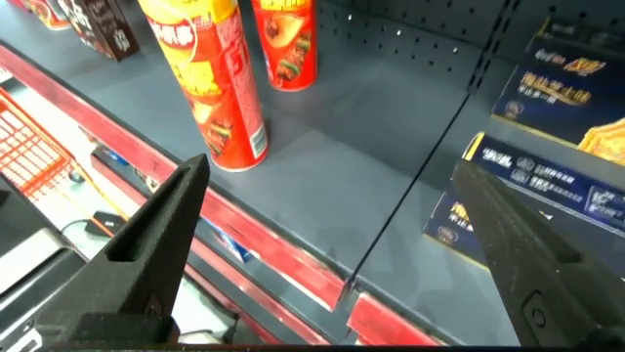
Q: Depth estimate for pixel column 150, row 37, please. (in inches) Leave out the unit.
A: 20.5
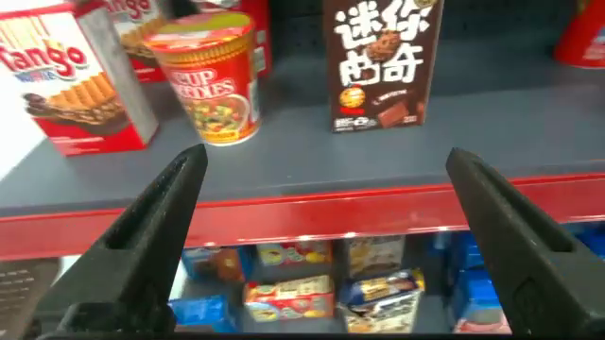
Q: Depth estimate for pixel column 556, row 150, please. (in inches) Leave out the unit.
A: 10.4
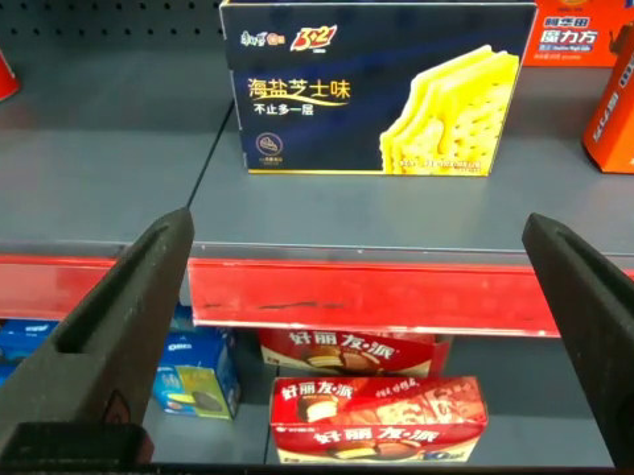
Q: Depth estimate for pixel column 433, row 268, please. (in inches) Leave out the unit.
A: 9.3
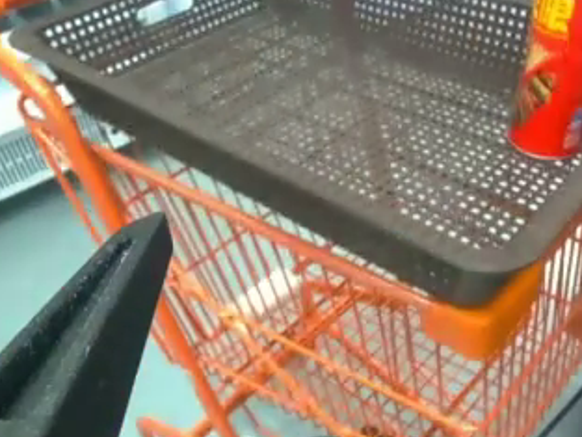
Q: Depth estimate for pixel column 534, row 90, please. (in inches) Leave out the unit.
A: 19.1
